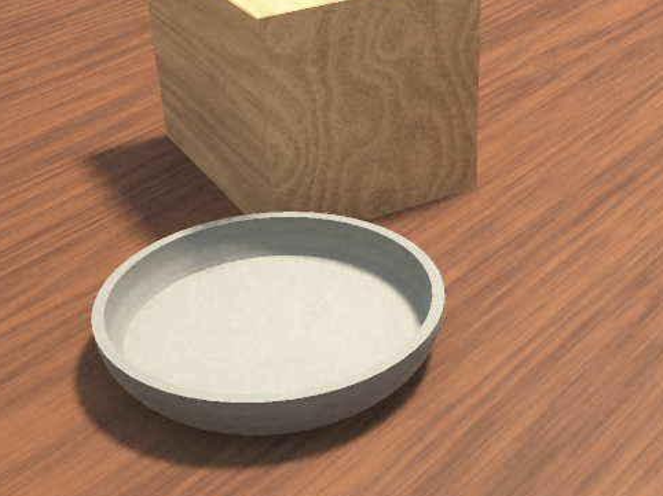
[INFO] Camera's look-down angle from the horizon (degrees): 30°
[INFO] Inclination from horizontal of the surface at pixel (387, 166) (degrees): 90°
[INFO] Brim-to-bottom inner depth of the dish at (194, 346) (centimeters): 1.1 centimeters
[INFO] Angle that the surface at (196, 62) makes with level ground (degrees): 90°
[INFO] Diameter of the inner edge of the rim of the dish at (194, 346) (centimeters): 8.7 centimeters
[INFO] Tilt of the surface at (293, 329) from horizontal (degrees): 0°
